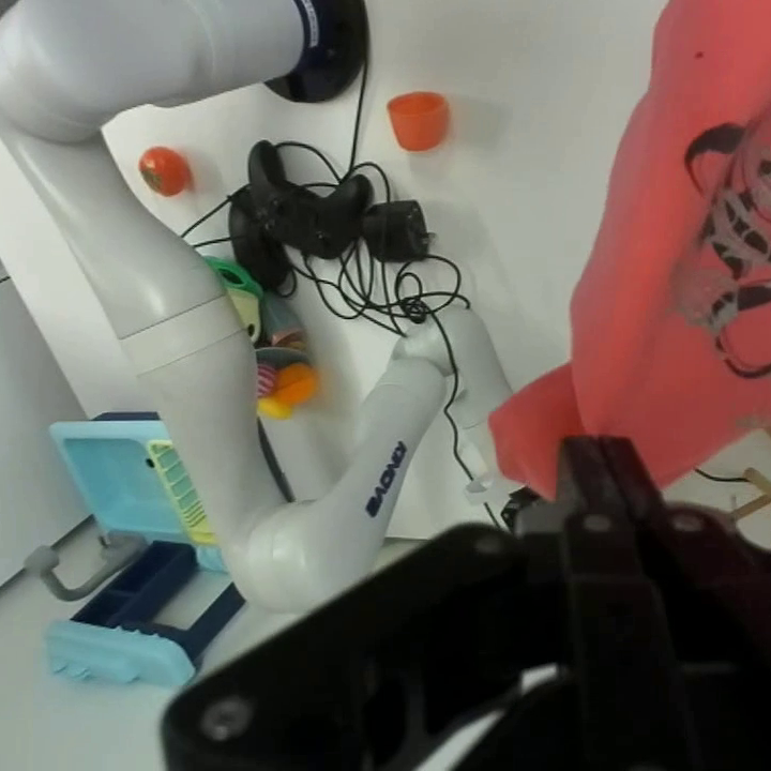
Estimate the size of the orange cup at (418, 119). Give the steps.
Actual size ≈ 6.0 cm
Edge pixels: (418, 92), (418, 151)
Apparent size = 151 − 92 = 59 px
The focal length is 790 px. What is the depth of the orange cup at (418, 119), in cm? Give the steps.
Depth = focal length × actual size ÷ apparent size = 790 × 6.0 ÷ 59 = 80.3 cm
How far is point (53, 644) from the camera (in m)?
1.086
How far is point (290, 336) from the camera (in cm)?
101.9
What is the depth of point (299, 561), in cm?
62.1
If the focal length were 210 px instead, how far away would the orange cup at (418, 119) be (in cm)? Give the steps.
Depth = focal length × actual size ÷ apparent size = 210 × 6.0 ÷ 59 = 21.4 cm
